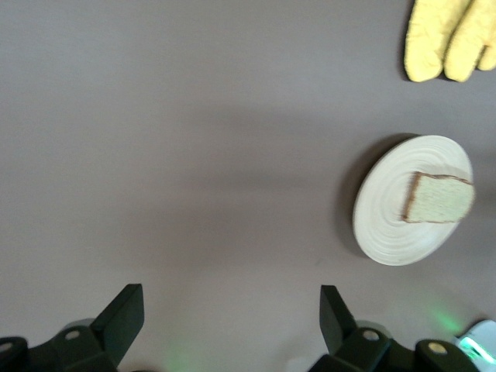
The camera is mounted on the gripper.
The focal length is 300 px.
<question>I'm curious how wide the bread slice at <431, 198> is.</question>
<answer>6.0in</answer>
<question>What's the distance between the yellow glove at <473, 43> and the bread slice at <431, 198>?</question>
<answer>12.2in</answer>
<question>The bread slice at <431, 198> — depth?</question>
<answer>25.8in</answer>
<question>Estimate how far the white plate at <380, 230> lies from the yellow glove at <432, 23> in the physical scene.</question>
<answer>16.3in</answer>
